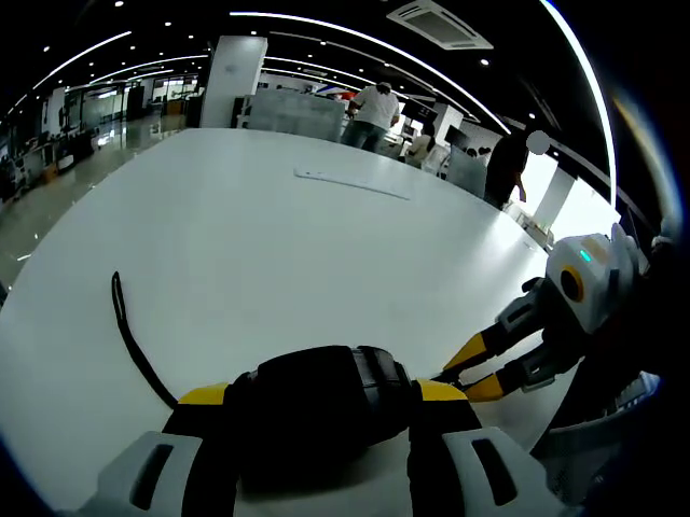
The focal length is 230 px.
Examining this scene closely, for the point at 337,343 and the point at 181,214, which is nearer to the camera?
the point at 337,343

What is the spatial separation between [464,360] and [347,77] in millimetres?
6634

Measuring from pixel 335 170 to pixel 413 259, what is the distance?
322 mm

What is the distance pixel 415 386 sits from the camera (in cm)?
9.5

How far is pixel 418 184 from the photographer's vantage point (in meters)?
0.669

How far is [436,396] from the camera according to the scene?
0.082 meters

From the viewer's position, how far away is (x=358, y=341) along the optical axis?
185 mm

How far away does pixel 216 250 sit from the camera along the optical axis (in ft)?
0.704

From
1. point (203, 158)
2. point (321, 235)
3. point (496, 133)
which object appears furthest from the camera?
point (496, 133)

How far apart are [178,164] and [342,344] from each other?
18.40 inches

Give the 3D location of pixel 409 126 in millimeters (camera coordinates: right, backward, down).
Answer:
(1561, -3894, -3060)

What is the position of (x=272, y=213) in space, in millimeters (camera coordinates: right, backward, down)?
(-84, -292, -79)

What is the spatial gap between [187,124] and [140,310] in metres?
4.973

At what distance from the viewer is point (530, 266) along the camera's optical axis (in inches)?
20.17

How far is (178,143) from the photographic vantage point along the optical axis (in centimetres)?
46.0

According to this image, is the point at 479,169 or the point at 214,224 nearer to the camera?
the point at 214,224

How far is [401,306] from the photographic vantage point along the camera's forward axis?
0.754 ft

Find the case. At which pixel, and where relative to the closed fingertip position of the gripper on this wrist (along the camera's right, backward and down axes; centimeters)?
(325, 415), offset (-0.7, 4.4, -0.7)
